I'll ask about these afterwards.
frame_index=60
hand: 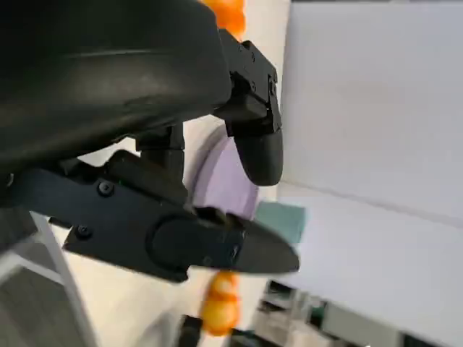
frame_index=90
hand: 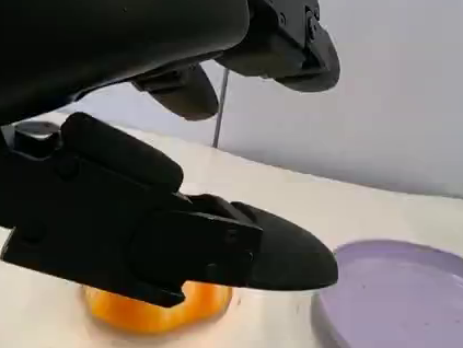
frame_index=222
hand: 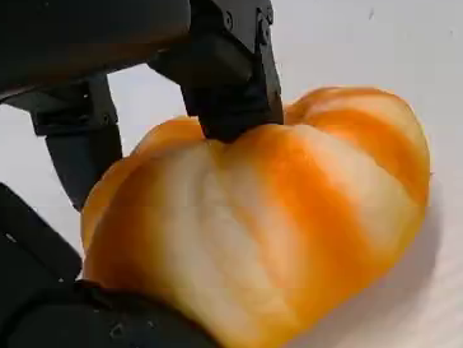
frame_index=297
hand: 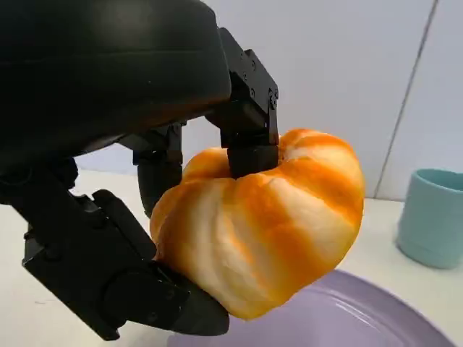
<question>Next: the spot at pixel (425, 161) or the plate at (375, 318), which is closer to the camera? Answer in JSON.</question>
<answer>{"answer": "plate at (375, 318)"}</answer>
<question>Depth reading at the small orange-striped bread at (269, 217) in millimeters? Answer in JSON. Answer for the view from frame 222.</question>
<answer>{"answer_mm": 116}</answer>
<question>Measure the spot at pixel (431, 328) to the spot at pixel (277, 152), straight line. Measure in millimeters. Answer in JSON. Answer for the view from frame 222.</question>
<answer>{"answer_mm": 69}</answer>
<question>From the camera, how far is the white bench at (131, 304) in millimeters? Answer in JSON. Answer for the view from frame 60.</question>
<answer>{"answer_mm": 276}</answer>
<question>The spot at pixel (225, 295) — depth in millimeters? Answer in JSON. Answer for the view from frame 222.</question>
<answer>{"answer_mm": 112}</answer>
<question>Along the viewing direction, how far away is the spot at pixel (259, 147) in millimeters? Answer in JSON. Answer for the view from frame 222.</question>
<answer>{"answer_mm": 124}</answer>
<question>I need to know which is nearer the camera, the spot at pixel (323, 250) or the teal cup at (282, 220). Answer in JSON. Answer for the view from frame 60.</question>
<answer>{"answer": "teal cup at (282, 220)"}</answer>
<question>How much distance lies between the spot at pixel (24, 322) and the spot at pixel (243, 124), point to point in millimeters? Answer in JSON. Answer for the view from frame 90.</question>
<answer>{"answer_mm": 427}</answer>
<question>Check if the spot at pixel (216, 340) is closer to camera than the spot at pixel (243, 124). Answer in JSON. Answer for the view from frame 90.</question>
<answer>{"answer": true}</answer>
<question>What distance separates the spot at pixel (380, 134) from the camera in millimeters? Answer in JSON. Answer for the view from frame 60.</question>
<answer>{"answer_mm": 588}</answer>
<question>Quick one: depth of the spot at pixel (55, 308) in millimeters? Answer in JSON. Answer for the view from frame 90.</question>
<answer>{"answer_mm": 309}</answer>
